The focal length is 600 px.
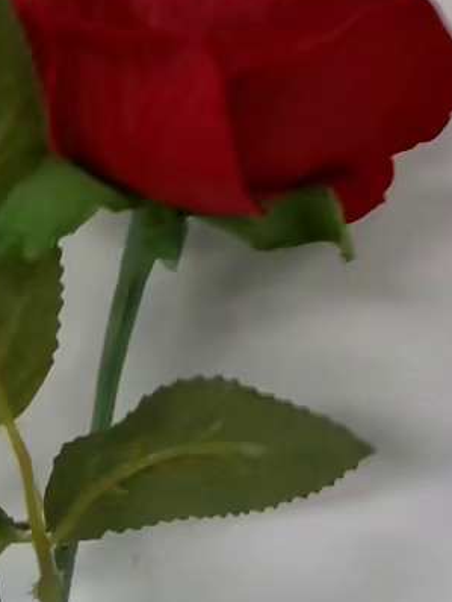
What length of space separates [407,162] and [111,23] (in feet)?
0.264

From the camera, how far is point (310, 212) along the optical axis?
0.322 ft

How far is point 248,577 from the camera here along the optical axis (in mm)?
144

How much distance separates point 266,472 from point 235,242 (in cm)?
5.6

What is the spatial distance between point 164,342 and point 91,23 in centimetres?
8.3

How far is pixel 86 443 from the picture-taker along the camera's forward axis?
0.109 m

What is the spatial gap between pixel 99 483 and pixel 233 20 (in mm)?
80

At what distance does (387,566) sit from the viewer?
0.454 ft

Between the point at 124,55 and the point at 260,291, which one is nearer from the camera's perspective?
the point at 124,55

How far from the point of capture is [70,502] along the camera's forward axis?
10.8cm

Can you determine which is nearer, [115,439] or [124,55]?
[124,55]

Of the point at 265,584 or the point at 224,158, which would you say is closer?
the point at 224,158

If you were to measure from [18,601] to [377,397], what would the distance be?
10.2cm

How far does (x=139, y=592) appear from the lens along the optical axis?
149 millimetres

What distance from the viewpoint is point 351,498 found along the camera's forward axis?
139 mm

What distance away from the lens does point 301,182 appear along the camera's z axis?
0.097m

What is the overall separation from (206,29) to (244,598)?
126 mm

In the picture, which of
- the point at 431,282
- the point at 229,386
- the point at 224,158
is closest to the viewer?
the point at 224,158

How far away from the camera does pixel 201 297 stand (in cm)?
14.4

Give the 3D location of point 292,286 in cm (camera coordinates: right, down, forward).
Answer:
(1.6, -0.4, 14.0)

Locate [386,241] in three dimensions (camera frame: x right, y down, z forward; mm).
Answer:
(37, -14, 136)

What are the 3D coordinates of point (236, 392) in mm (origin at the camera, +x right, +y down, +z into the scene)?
(2, 16, 106)

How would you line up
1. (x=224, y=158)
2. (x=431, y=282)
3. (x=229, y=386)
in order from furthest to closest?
(x=431, y=282)
(x=229, y=386)
(x=224, y=158)
